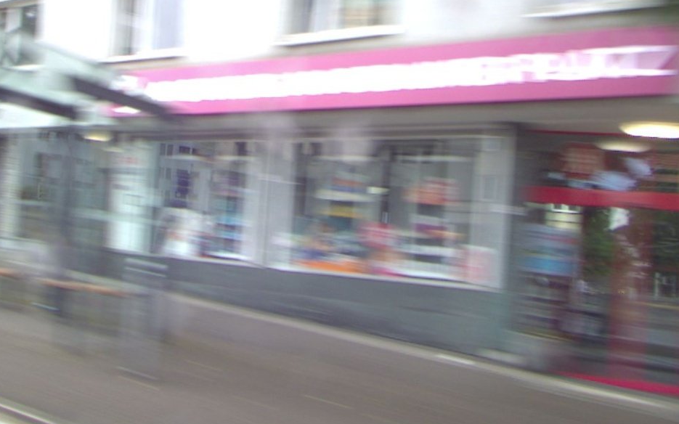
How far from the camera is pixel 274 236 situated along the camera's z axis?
35.7ft

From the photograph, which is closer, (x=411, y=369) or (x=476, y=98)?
(x=411, y=369)

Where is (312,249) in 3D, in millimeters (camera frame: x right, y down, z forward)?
(-419, 531, 10725)

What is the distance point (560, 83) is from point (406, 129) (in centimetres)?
228

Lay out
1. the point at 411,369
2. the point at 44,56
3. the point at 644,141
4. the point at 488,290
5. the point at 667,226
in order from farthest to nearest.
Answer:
1. the point at 667,226
2. the point at 44,56
3. the point at 644,141
4. the point at 488,290
5. the point at 411,369

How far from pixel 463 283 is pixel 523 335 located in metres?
1.03

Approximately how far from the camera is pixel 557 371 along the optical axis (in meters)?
9.50

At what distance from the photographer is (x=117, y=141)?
12.4 meters

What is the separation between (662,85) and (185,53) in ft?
21.1

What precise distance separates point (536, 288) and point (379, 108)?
310cm

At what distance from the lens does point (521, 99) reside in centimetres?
861

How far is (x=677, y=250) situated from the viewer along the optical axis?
15562mm

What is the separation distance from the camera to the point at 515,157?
9.48m

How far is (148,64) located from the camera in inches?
443

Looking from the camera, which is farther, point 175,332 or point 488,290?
point 488,290

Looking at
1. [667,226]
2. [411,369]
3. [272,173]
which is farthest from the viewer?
[667,226]

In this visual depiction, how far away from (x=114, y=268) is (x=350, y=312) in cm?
457

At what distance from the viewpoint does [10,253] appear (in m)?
12.6

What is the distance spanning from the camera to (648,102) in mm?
8204

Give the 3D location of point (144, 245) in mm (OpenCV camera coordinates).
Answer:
(-3402, 551, 12153)

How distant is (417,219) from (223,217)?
10.9 feet

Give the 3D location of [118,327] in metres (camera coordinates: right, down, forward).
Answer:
(-2.30, 1.16, 7.17)

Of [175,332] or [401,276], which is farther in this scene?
[401,276]
